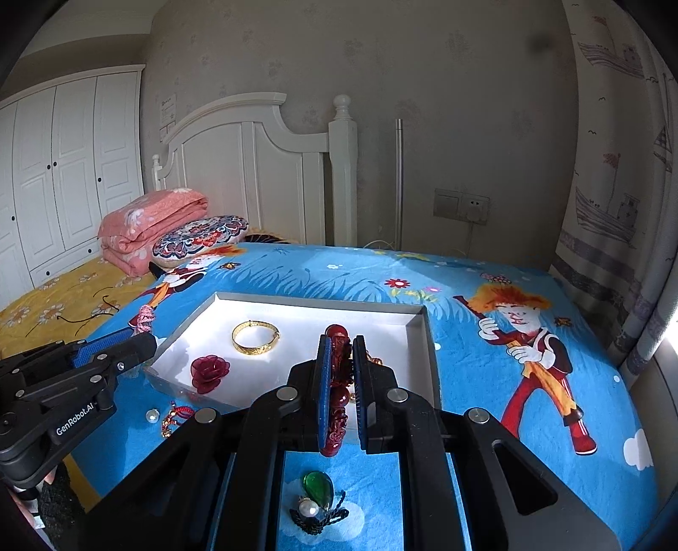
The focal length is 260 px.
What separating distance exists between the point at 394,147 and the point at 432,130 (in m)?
0.14

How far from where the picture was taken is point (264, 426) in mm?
57

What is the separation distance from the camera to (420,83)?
612 millimetres

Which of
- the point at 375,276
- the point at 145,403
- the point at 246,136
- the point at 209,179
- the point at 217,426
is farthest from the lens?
the point at 209,179

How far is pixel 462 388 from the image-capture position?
228 mm

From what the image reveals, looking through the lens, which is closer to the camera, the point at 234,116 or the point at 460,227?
the point at 460,227

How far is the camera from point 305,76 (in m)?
0.76

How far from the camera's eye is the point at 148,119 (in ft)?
4.41

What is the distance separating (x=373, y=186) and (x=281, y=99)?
50.5 centimetres

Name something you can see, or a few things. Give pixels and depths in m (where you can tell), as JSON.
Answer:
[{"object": "dangling red bead bracelet", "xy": [339, 382]}, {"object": "tray", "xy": [417, 328], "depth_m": 0.311}]

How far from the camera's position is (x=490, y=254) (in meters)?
0.74

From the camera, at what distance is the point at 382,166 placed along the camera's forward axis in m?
0.79

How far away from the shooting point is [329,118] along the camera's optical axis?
31.56 inches

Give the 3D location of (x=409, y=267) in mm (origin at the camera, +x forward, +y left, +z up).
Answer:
(479, -128, 24)

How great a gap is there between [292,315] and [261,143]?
2.863 feet

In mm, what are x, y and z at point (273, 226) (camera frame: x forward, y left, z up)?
(1054, 281, 225)

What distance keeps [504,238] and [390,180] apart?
41.4 centimetres

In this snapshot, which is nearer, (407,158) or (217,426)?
(217,426)
